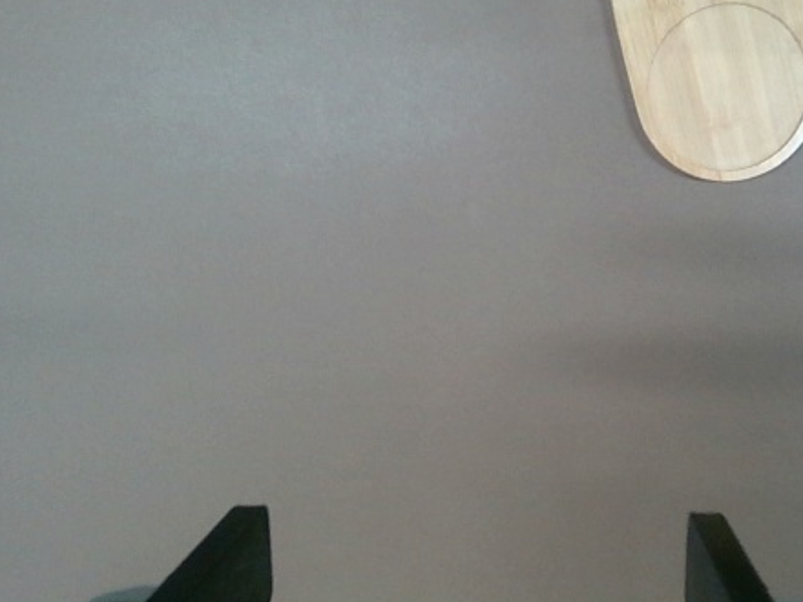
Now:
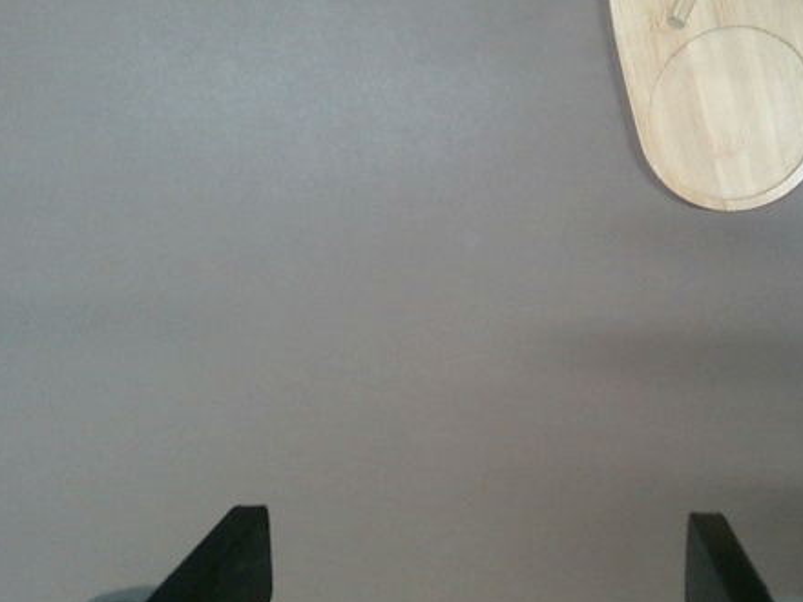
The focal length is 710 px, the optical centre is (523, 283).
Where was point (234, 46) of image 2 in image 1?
[248, 26]
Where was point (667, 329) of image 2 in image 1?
[665, 297]
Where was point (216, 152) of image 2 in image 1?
[230, 128]
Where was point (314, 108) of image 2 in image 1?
[325, 85]
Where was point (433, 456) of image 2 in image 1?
[440, 423]
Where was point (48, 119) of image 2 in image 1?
[68, 98]
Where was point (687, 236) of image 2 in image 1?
[684, 206]
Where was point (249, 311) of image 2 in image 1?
[262, 282]
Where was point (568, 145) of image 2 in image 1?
[569, 119]
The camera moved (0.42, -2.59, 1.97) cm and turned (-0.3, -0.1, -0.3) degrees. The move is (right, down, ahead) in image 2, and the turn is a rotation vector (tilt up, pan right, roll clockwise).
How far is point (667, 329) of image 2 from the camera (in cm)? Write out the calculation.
Same point in image 1: (665, 297)
Lens distortion: small
With the camera's turn undone = (665, 297) rotated by (0.3, 0.1, 0.3) degrees = (666, 294)
Parallax in y = 294 - 329 = -35 px
Pixels from centre = 294 - 283 = 11 px
Depth = (focal length × move down - pixels from centre × move ahead) / parallax = (710 × (-2.59) - 11 × 1.97) / (-35) = (-1838.9 - 21.67) / (-35) = -1860.57 / (-35) = 53.2 cm
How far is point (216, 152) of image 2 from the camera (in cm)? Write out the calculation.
Same point in image 1: (230, 128)
Lens distortion: small
With the camera's turn undone = (230, 128) rotated by (0.3, 0.1, 0.3) degrees = (232, 123)
Parallax in y = 123 - 152 = -29 px
Pixels from centre = 123 - 283 = -160 px
Depth = (focal length × move down - pixels from centre × move ahead) / parallax = (710 × (-2.59) - (-160) × 1.97) / (-29) = (-1838.9 - (-315.2)) / (-29) = -1523.7 / (-29) = 52.5 cm
